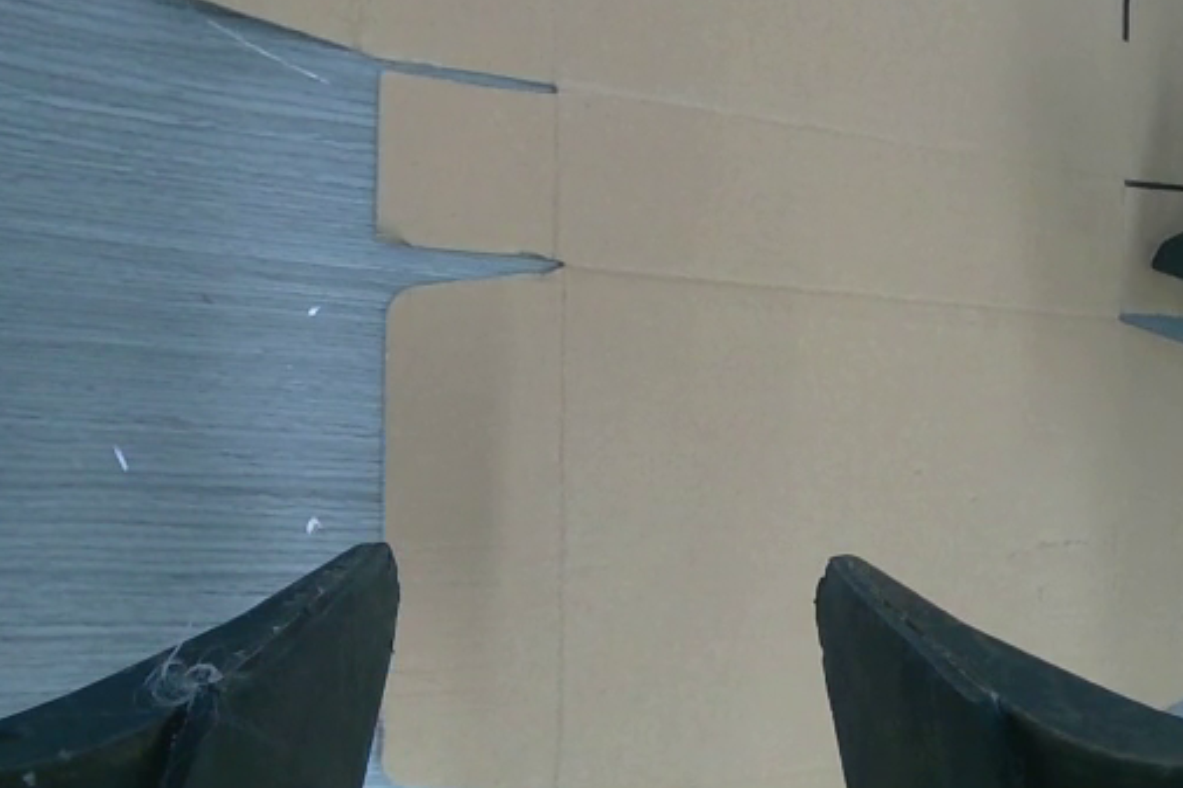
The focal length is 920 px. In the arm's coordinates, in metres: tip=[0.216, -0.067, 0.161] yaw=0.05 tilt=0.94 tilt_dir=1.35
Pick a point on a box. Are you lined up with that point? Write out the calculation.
Box: at (845, 426)
Where the gripper would land if lowered straight down: (435, 508)
Offset right in the image ≈ 0.153 m
Offset up in the image ≈ 0.030 m
Image right, in the arm's axes = (cos(yaw), sin(yaw)) = (cos(0.05), sin(0.05)) = (0.999, 0.050)
Image up, in the arm's axes = (-sin(yaw), cos(yaw)) = (-0.050, 0.999)
Move = offset right × image right + offset up × image up = 0.153 × (0.999, 0.050) + 0.030 × (-0.050, 0.999) = (0.151, 0.038) m
New position = tip + move = (0.216, -0.067) + (0.151, 0.038) = (0.367, -0.029) m
Distance to move = √(0.151² + 0.038²) = 0.156 m
Lined up (within 0.02 m)? 0.156 ≥ 0.02, so no
